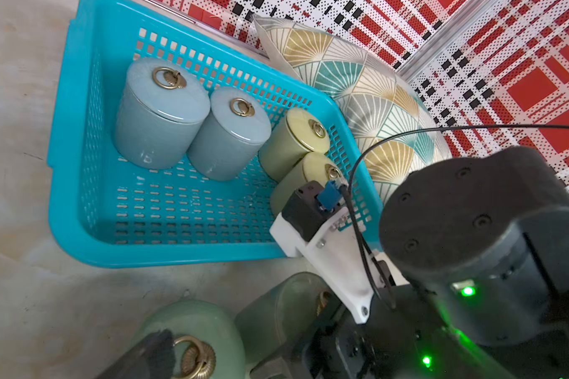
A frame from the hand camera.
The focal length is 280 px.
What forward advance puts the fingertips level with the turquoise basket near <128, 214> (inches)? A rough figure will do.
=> 7in or so.
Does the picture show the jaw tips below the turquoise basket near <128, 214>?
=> Yes.
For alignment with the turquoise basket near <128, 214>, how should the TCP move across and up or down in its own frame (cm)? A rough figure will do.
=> Move 17cm left and 6cm down.
